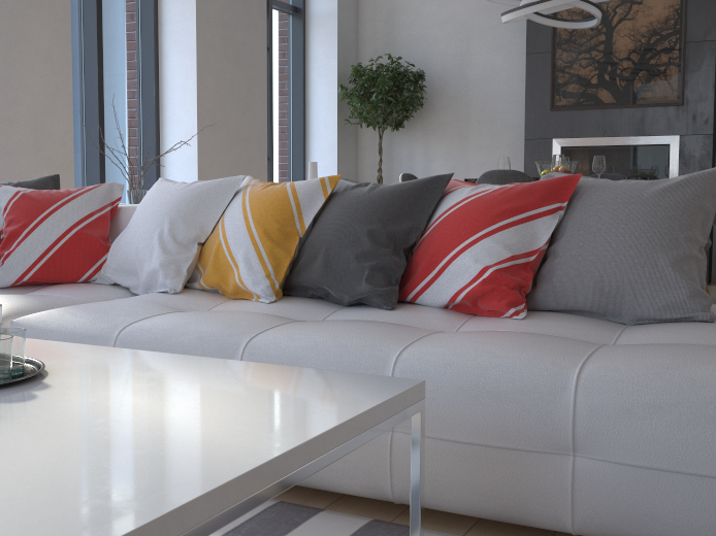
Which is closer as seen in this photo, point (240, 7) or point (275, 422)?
point (275, 422)

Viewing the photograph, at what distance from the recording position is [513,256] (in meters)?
2.62

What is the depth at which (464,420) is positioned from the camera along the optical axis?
2037mm

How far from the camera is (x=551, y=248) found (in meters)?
2.67

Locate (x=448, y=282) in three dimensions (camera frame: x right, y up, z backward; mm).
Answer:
(261, -43, -2684)

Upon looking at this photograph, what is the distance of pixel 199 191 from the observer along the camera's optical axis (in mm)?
3188

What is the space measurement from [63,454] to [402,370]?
3.44 ft

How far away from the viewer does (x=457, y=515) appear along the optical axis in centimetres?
224

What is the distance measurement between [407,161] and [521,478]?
23.1ft

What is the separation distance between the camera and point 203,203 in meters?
3.17

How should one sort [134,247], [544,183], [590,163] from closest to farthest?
[544,183] < [134,247] < [590,163]

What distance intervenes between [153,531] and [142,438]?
1.05 ft

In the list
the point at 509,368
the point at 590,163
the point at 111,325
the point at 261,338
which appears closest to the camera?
the point at 509,368

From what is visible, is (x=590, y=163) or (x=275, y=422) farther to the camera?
(x=590, y=163)

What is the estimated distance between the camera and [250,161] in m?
7.29

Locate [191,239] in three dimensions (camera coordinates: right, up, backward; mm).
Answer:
(-574, 98, -3118)

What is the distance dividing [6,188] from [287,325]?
1591mm

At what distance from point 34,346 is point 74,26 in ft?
15.2

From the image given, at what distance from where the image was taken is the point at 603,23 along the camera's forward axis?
770 cm

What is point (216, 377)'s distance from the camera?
5.49 feet

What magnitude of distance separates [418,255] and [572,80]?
5.52 m

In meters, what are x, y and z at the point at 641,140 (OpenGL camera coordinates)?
(2.31, 1.04, -7.65)

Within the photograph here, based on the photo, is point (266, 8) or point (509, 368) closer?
point (509, 368)
